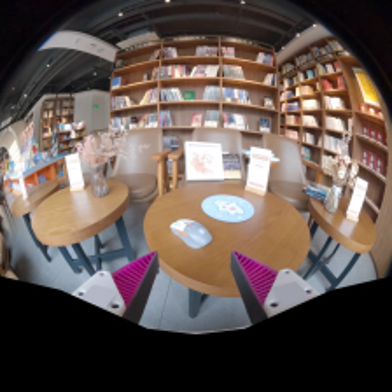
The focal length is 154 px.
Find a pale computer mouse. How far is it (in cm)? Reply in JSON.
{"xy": [191, 231], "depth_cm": 39.2}
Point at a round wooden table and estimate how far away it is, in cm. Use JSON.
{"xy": [263, 249], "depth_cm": 36.8}
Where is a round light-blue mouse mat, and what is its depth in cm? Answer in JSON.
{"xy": [228, 207], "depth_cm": 57.0}
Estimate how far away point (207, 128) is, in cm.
126.3
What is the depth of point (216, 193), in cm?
69.1
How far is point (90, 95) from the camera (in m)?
4.016
